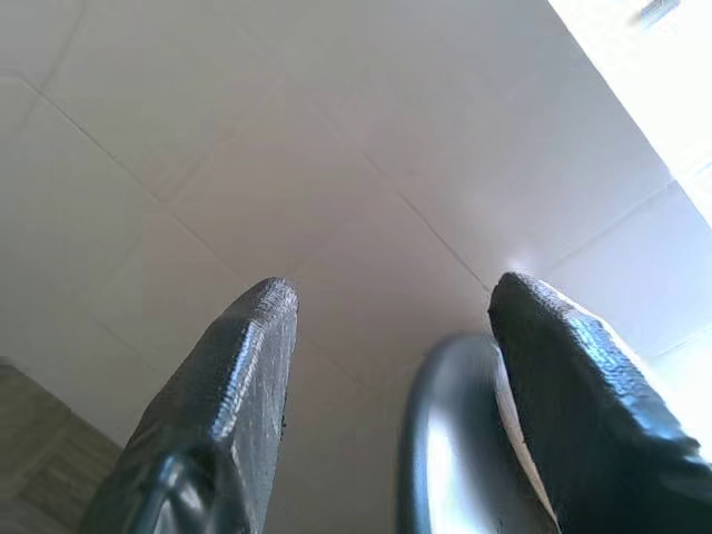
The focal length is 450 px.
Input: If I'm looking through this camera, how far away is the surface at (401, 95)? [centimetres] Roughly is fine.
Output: 49 centimetres
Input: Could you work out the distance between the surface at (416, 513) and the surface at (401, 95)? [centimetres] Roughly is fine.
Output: 41 centimetres
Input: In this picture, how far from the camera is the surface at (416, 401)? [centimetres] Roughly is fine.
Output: 29 centimetres
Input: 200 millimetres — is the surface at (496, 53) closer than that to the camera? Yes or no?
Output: no
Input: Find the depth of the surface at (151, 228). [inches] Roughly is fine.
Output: 24 inches
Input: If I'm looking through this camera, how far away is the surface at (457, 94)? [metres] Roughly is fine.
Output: 0.48 metres
